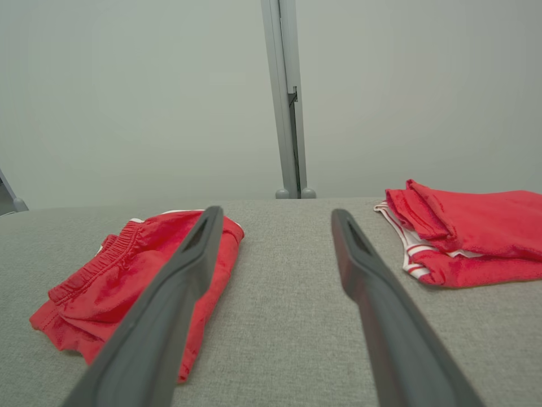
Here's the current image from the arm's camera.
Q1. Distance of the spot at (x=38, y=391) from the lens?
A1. 20.9 cm

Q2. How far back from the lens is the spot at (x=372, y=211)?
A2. 37.9 cm

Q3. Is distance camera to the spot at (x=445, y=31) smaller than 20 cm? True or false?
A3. false

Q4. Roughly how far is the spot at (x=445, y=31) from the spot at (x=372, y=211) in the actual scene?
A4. 42.3 cm

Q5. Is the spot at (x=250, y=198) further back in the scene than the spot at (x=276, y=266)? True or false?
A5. true

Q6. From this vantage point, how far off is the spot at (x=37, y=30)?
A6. 66.2 cm

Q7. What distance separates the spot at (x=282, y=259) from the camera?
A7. 30.4 cm

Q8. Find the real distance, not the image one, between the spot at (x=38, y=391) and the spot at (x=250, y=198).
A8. 60.7 cm

